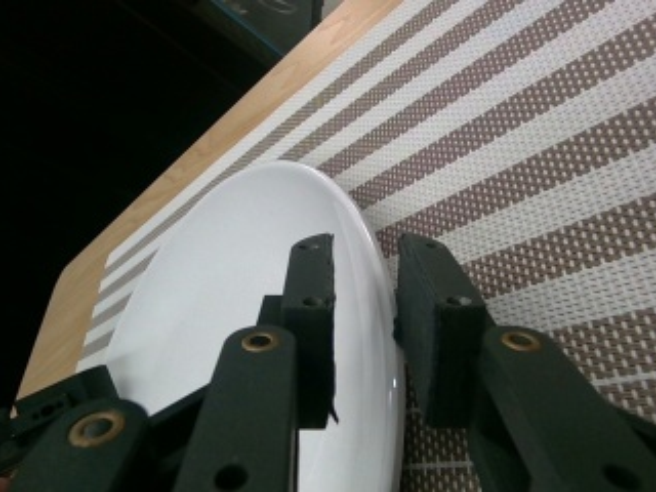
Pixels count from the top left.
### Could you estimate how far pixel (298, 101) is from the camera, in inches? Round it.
The depth is 9 in.

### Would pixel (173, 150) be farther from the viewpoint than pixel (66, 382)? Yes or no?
yes

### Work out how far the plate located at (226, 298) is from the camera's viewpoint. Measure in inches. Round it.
The camera is 8 in from the plate located at (226, 298).

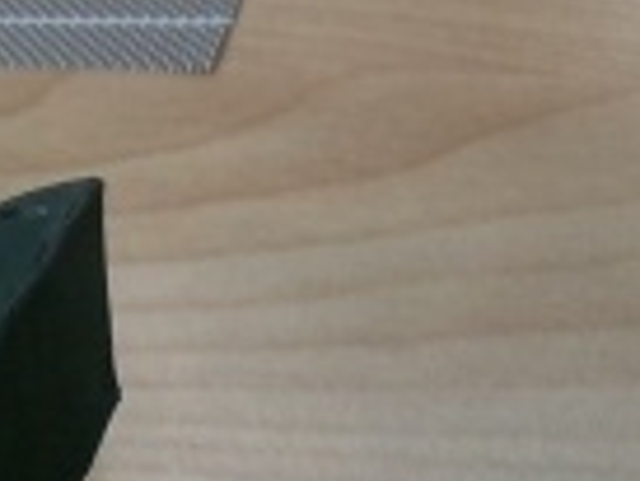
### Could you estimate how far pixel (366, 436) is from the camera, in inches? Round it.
The depth is 6 in.

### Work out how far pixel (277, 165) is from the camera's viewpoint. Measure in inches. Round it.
The camera is 7 in from pixel (277, 165).

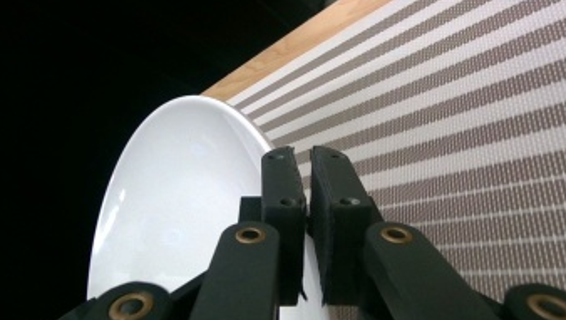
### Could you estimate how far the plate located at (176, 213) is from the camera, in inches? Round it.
The depth is 8 in.

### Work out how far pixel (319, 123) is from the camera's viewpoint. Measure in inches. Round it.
The camera is 11 in from pixel (319, 123).

